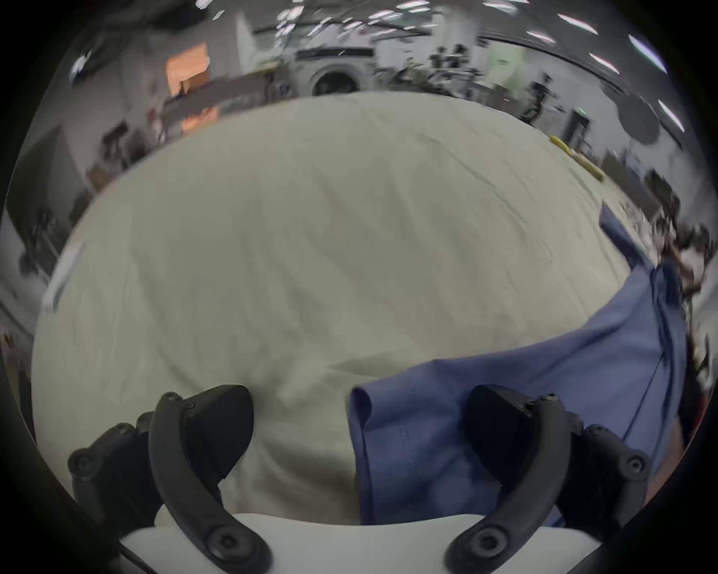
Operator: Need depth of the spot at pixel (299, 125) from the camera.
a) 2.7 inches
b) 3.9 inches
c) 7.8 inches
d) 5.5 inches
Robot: c
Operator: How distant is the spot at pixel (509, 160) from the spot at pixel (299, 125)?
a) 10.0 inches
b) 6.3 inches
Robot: a
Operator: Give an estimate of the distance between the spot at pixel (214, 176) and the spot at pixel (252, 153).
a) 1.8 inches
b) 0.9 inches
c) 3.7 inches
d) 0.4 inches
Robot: a
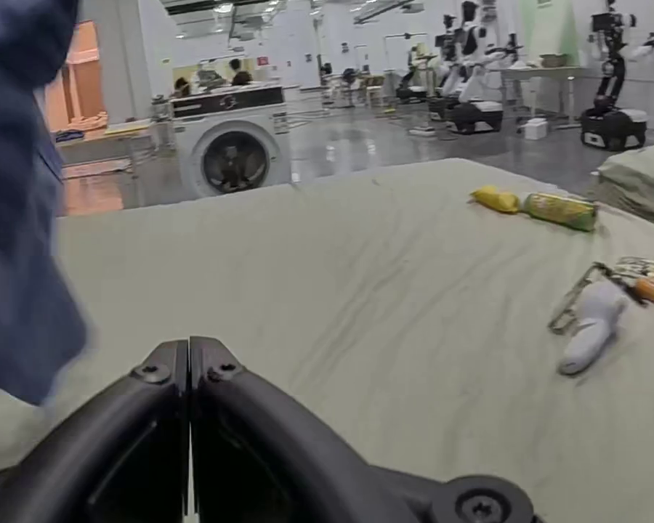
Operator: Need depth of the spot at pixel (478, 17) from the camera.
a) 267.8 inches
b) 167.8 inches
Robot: b
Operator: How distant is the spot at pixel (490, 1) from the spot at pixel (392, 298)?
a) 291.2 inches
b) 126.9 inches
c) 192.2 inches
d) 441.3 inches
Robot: a
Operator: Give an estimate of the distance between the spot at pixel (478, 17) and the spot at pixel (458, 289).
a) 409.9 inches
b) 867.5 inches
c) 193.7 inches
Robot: c
